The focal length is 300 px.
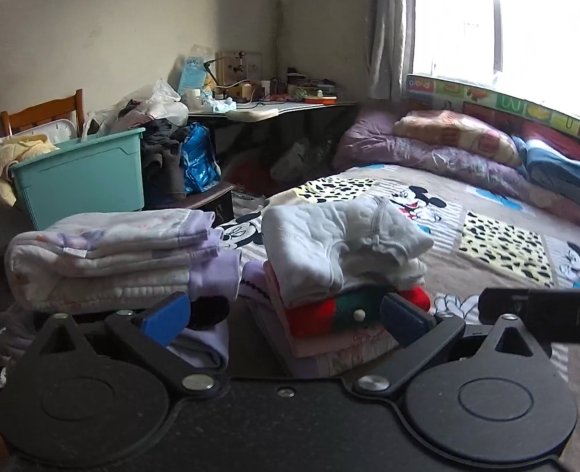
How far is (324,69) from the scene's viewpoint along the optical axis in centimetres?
163.6

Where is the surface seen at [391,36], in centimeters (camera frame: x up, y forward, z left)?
(103.7, 123.9, -54.0)

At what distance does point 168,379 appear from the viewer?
0.196 ft

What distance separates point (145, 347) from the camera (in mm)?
71

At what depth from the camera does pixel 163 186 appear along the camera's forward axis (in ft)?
3.27

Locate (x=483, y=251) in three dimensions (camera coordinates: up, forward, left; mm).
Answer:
(-36, 552, -424)

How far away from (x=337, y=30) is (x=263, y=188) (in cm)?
109.5

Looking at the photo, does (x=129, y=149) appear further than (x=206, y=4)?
No

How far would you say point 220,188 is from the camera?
3.973 feet

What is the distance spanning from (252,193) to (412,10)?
1.44 metres

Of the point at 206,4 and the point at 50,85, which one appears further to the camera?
the point at 206,4

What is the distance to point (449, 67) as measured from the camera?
49.84 inches

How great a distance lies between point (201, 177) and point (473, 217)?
0.99 m

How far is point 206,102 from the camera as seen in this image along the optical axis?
116.4 cm

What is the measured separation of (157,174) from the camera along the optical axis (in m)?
0.97

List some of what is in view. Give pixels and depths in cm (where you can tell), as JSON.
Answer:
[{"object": "teal plastic bin", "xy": [82, 173], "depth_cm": 73.6}, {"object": "pale grey quilted garment", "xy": [337, 237]}, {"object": "cluttered desk", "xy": [277, 107]}]

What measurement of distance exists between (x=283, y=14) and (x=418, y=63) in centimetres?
98.8
